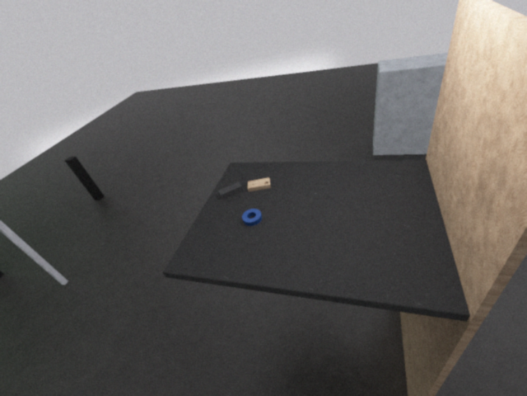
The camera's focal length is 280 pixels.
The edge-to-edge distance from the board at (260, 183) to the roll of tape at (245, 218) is 5.0 in.
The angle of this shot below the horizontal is 39 degrees.
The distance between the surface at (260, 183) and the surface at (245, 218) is 7.7 in.
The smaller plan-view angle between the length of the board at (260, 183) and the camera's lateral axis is 2 degrees.
